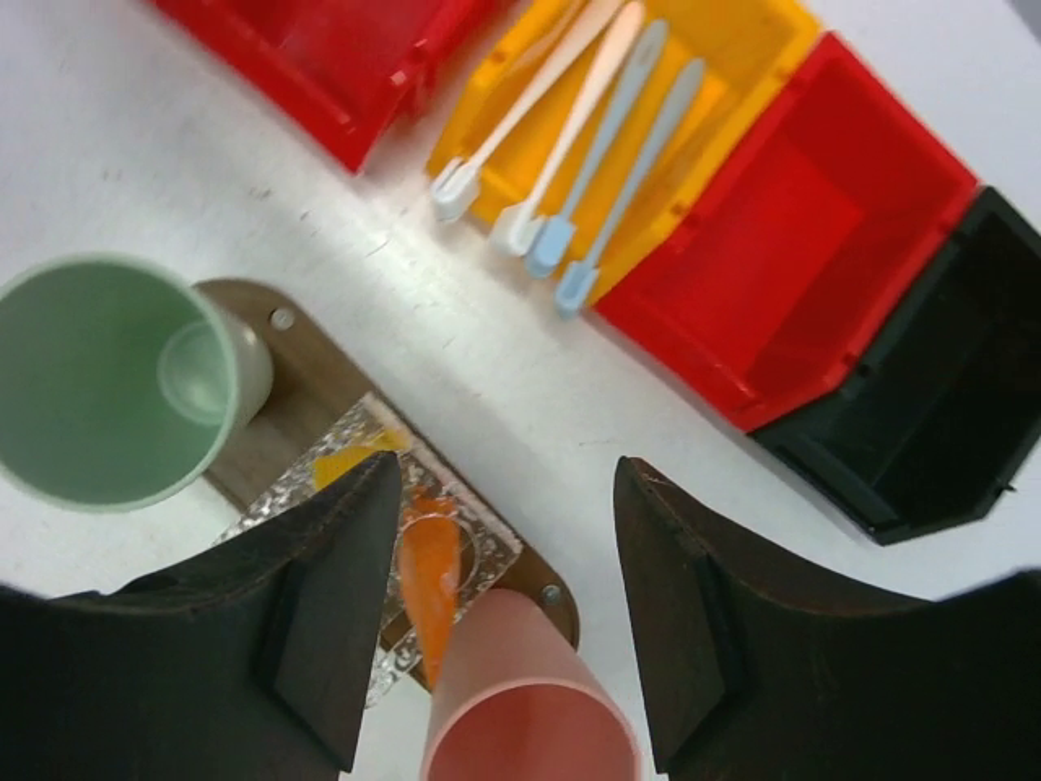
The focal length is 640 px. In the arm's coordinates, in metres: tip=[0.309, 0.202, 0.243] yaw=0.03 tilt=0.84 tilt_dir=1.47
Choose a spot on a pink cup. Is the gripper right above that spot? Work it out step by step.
Pink cup: pixel (522, 711)
Going straight down, the gripper lands at: (456, 403)
Error right in the picture ≈ 0.031 m
Error up in the picture ≈ -0.157 m
Picture right, in the arm's axes = (cos(yaw), sin(yaw)) = (cos(0.03), sin(0.03)) = (1.000, 0.030)
Picture up, in the arm's axes = (-sin(yaw), cos(yaw)) = (-0.030, 1.000)
Move = error right × picture right + error up × picture up = 0.031 × (1.000, 0.030) + (-0.157) × (-0.030, 1.000) = (0.036, -0.156) m
Target = tip + move = (0.309, 0.202) + (0.036, -0.156) = (0.345, 0.046) m
Distance to move = √(0.036² + (-0.156)²) = 0.160 m
Lined up (within 0.02 m)? 0.160 ≥ 0.02, so no
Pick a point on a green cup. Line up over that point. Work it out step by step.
Green cup: pixel (132, 378)
Going straight down, the gripper lands at: (456, 403)
Error right in the picture ≈ -0.158 m
Error up in the picture ≈ 0.017 m
Picture right, in the arm's axes = (cos(yaw), sin(yaw)) = (cos(0.03), sin(0.03)) = (1.000, 0.030)
Picture up, in the arm's axes = (-sin(yaw), cos(yaw)) = (-0.030, 1.000)
Move = error right × picture right + error up × picture up = -0.158 × (1.000, 0.030) + 0.017 × (-0.030, 1.000) = (-0.159, 0.012) m
Target = tip + move = (0.309, 0.202) + (-0.159, 0.012) = (0.150, 0.214) m
Distance to move = √((-0.159)² + 0.012²) = 0.159 m
Lined up before moving (within 0.02 m)? 0.159 ≥ 0.02, so no
